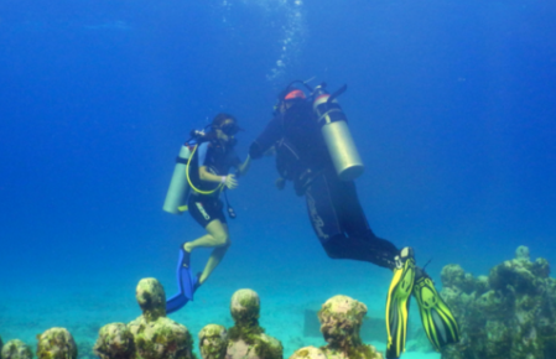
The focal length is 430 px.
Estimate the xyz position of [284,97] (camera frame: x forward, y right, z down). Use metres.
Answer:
(8.35, 0.13, -1.57)

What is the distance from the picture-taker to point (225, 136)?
8547 mm

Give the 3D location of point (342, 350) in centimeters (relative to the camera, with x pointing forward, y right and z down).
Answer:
(298, 45, 119)

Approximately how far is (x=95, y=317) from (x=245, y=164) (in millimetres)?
9981

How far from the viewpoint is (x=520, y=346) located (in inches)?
221

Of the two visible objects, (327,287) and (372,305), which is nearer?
(372,305)

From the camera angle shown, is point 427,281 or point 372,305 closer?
point 427,281

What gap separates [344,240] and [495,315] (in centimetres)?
244

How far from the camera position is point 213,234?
8428 mm

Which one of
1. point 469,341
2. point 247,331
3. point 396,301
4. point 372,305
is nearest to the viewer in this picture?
point 247,331

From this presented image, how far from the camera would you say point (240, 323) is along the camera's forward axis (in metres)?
2.96

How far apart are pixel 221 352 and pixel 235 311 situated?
11.9 inches

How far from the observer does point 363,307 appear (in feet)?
9.81

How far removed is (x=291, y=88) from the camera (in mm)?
8525

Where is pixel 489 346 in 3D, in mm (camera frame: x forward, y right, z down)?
(5980, 2977, 2344)

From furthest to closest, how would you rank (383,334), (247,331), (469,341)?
(383,334)
(469,341)
(247,331)

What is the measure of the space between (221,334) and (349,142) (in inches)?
199

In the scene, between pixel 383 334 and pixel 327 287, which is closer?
pixel 383 334

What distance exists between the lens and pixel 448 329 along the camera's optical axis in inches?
186

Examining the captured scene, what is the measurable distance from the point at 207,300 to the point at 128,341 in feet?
50.5

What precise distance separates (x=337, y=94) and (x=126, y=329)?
20.8 ft

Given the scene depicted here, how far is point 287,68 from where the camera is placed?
72.3 m

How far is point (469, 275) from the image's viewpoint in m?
8.13
